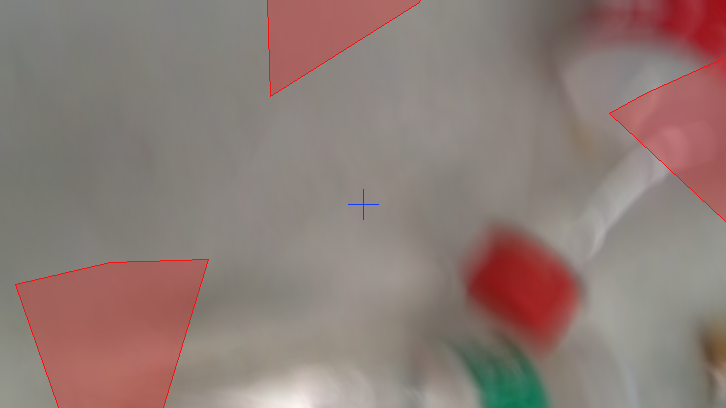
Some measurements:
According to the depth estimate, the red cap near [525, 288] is 0.185 m from the camera.
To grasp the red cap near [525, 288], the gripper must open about 0.029 m.
